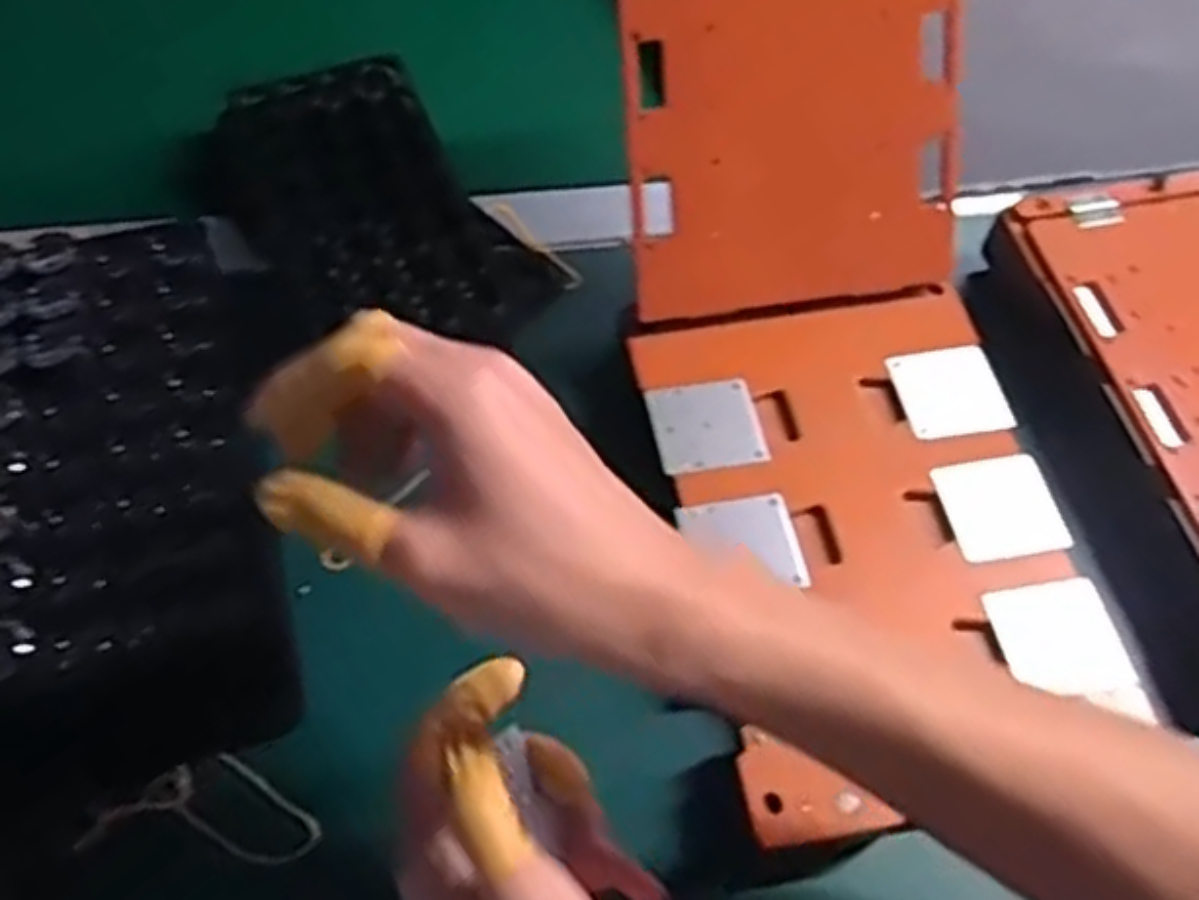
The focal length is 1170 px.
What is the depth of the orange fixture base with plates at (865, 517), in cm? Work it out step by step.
Edge pixels: (772, 315), (900, 826)
Actual span ≈ 23.4 cm
Span in the image = √((900 − 772)² + (826 − 315)²) = 527 px
Depth = focal length × actual span / span in the image = 1170 × 23.4 / 527 = 52.0 cm
